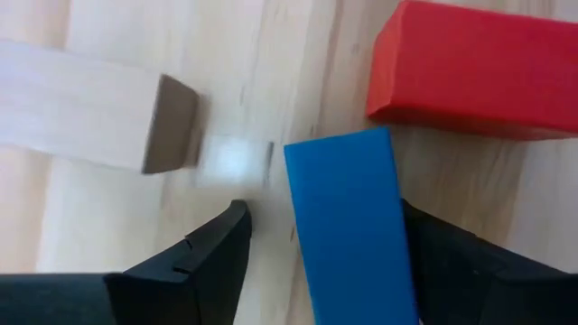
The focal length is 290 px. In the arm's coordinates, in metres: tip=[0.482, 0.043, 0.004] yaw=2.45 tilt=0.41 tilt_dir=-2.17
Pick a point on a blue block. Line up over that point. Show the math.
Blue block: at (340, 166)
Going straight down, the gripper lands at: (318, 216)
Offset right in the image ≈ 0.004 m
Offset up in the image ≈ 0.017 m
Image right, in the arm's axes = (cos(yaw), sin(yaw)) = (cos(2.45), sin(2.45)) = (-0.770, 0.638)
Image up, in the arm's axes = (-sin(yaw), cos(yaw)) = (-0.638, -0.770)
Move = offset right × image right + offset up × image up = 0.004 × (-0.770, 0.638) + 0.017 × (-0.638, -0.770) = (-0.014, -0.011) m
New position = tip + move = (0.482, 0.043) + (-0.014, -0.011) = (0.468, 0.032) m
Length of the move = √((-0.014)² + (-0.011)²) = 0.018 m
Lined up before moving (within 0.02 m)? 0.018 < 0.02, so yes
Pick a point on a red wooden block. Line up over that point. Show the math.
Red wooden block: at (474, 68)
Going straight down, the gripper lands at: (318, 216)
Offset right in the image ≈ 0.034 m
Offset up in the image ≈ 0.040 m
Image right, in the arm's axes = (cos(yaw), sin(yaw)) = (cos(2.45), sin(2.45)) = (-0.770, 0.638)
Image up, in the arm's axes = (-sin(yaw), cos(yaw)) = (-0.638, -0.770)
Move = offset right × image right + offset up × image up = 0.034 × (-0.770, 0.638) + 0.040 × (-0.638, -0.770) = (-0.052, -0.009) m
New position = tip + move = (0.482, 0.043) + (-0.052, -0.009) = (0.430, 0.034) m
Length of the move = √((-0.052)² + (-0.009)²) = 0.053 m
Lined up before moving (within 0.02 m)? 0.053 ≥ 0.02, so no
